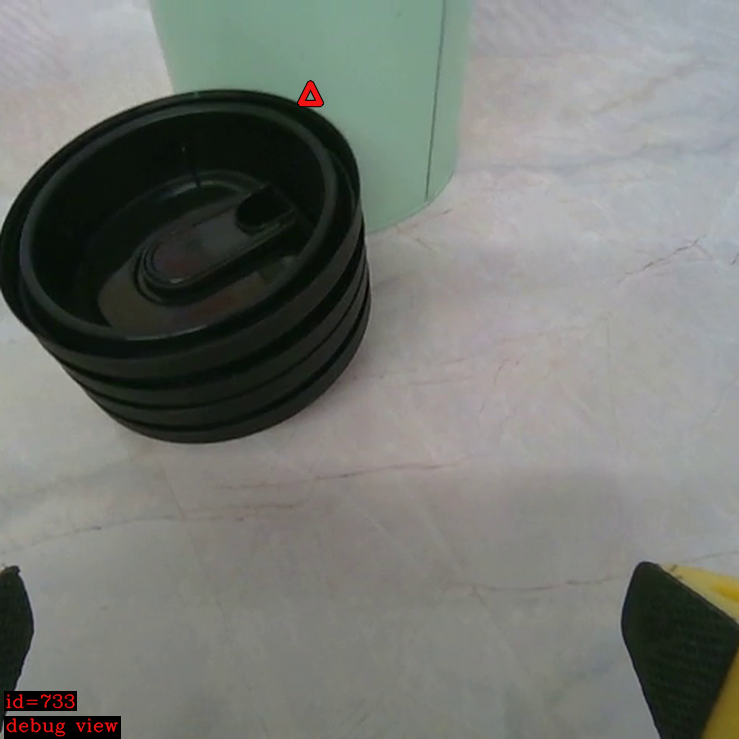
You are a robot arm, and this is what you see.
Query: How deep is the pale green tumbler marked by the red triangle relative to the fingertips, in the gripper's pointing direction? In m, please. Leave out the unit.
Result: 0.125
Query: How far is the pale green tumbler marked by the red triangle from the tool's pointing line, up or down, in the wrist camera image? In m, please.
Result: 0.068 up
